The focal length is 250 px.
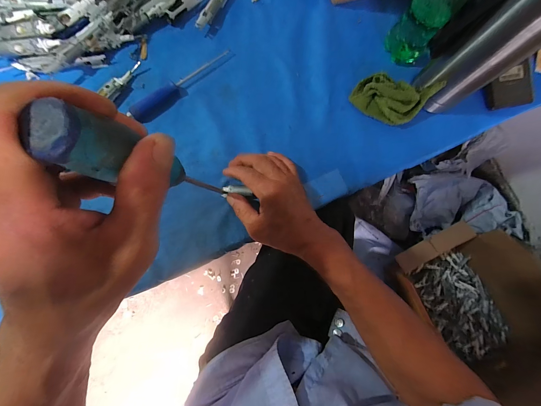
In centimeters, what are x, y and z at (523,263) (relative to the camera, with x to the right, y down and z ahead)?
(72.1, 17.2, 69.9)

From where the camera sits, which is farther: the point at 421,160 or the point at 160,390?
the point at 160,390

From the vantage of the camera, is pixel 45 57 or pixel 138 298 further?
pixel 138 298

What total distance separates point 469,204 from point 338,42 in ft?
2.464

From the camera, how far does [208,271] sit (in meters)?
0.932

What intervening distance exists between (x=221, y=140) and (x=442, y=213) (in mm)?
855

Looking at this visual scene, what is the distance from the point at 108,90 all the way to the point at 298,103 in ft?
0.900

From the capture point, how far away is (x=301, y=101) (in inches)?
14.96

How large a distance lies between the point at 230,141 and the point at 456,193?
0.837 metres

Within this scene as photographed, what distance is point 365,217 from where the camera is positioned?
100.5 centimetres

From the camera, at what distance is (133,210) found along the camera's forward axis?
0.413 ft

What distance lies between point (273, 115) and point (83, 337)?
33.4cm

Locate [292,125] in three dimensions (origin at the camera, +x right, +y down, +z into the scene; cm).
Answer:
(3.4, -11.8, 37.5)

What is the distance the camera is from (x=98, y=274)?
0.397 feet

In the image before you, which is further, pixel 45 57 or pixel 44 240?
pixel 45 57

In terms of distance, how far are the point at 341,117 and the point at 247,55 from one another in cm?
17.8

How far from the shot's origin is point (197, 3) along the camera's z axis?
38.9cm

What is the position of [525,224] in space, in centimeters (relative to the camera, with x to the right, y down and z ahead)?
(78.2, 6.7, 75.3)

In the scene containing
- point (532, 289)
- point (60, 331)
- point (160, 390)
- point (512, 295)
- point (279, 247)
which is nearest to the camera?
point (60, 331)

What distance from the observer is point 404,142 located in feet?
1.289

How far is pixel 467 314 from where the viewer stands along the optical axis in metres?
0.853

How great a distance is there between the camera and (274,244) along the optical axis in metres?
0.298

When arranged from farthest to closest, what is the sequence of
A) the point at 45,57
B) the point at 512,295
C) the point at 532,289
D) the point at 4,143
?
the point at 512,295
the point at 532,289
the point at 45,57
the point at 4,143
